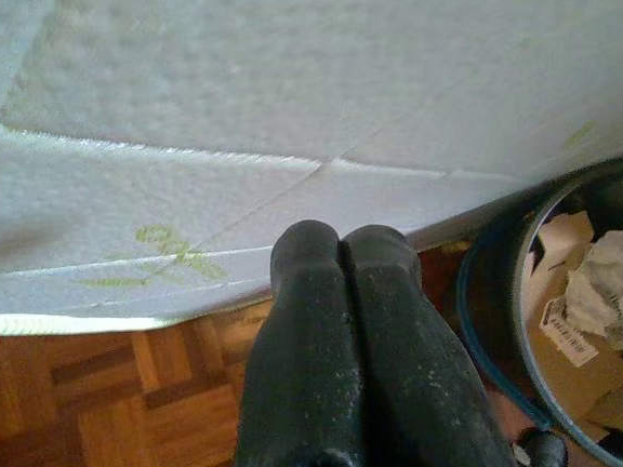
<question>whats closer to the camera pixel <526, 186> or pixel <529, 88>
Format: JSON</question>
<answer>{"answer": "pixel <529, 88>"}</answer>
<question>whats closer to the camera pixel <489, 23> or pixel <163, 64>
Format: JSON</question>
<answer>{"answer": "pixel <163, 64>"}</answer>
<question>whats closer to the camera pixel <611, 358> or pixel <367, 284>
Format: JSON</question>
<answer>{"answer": "pixel <367, 284>"}</answer>
